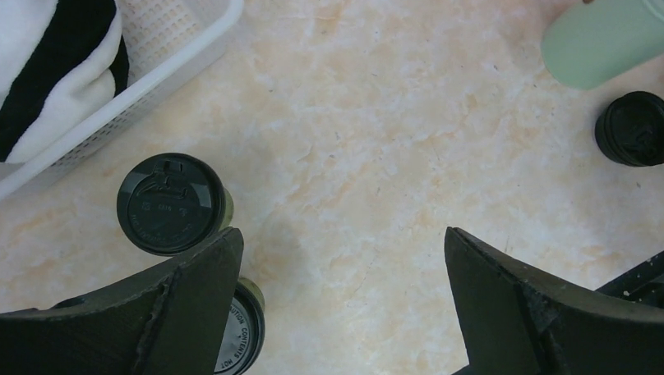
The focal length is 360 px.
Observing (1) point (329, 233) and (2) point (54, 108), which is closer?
(2) point (54, 108)

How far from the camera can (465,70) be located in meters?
0.448

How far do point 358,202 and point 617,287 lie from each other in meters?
0.340

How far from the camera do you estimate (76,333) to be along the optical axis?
5.8 cm

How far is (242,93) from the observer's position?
1.426 feet

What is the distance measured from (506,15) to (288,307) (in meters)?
0.463

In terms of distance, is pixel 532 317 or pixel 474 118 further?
pixel 474 118

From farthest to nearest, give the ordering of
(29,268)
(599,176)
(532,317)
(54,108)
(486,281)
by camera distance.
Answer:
1. (599,176)
2. (29,268)
3. (54,108)
4. (486,281)
5. (532,317)

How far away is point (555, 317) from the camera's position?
0.231 ft

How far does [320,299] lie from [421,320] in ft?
0.399

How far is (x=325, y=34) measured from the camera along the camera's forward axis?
447mm

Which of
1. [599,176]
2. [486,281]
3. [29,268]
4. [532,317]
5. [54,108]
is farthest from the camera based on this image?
[599,176]

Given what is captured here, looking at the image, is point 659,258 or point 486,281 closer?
point 486,281

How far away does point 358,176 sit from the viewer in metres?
0.428

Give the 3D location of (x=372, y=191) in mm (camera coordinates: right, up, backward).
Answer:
(49, -5, -427)

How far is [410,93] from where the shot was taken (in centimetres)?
44.2

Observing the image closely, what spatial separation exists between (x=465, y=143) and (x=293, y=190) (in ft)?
0.722

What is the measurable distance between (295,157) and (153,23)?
239mm

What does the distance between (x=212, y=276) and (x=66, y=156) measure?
1.126ft

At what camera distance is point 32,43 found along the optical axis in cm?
30.1

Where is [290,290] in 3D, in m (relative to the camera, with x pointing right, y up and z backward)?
(-0.048, -0.120, -0.410)

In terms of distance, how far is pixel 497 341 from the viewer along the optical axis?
3.82 inches

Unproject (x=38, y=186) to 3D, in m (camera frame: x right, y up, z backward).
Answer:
(-0.323, 0.001, -0.396)
